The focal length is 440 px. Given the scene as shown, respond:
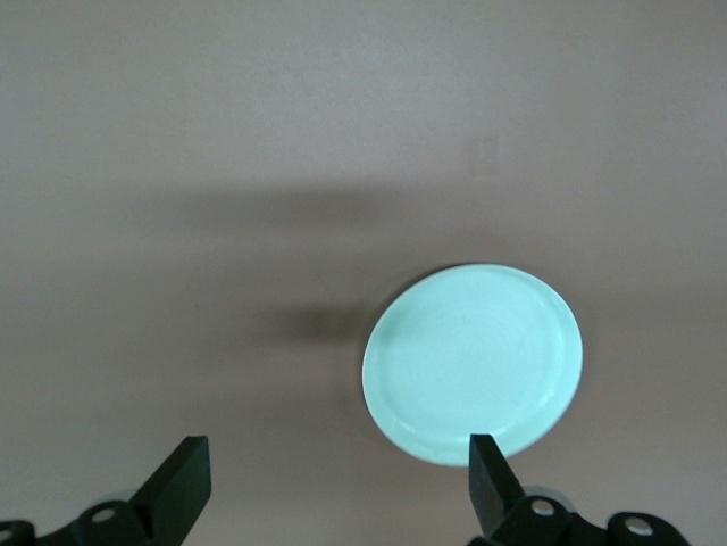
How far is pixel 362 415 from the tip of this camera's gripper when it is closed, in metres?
0.234

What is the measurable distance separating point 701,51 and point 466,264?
0.222 meters

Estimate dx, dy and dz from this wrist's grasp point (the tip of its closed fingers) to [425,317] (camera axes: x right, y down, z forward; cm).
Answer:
(5.8, -2.9, 19.8)

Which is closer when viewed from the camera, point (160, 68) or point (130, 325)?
point (160, 68)

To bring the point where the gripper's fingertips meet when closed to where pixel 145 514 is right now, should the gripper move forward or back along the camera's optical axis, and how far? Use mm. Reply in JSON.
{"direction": "back", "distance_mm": 52}

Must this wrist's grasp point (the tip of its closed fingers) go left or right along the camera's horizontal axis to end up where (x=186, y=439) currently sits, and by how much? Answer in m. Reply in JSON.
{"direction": "left", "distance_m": 0.049}

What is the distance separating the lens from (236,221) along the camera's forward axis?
331 mm

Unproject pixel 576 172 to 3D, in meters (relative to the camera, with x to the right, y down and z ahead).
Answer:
(0.159, -0.080, 0.333)

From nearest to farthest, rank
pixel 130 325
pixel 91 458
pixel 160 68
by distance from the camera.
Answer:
pixel 160 68 < pixel 130 325 < pixel 91 458

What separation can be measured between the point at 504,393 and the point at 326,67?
0.986 ft

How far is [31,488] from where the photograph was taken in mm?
395

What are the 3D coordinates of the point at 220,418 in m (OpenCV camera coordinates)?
(-0.128, 0.122, 0.383)

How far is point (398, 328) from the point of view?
0.363 meters

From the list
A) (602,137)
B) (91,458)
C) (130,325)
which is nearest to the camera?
(602,137)

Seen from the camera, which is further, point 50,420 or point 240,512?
point 240,512

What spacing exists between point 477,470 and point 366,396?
23.7 cm

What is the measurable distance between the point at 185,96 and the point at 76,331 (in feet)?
0.676

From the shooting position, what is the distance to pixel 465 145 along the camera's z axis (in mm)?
323

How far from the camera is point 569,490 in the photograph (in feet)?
1.404

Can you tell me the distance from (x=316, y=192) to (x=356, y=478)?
265 millimetres

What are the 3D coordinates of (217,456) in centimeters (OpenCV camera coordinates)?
(-13.5, 16.1, 39.5)

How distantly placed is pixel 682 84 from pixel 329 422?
0.382m

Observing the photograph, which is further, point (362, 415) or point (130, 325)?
point (362, 415)

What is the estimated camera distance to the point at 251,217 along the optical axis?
331mm

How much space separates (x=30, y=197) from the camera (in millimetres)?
316

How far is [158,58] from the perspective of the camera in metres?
0.292

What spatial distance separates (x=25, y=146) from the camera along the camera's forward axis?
30.5cm
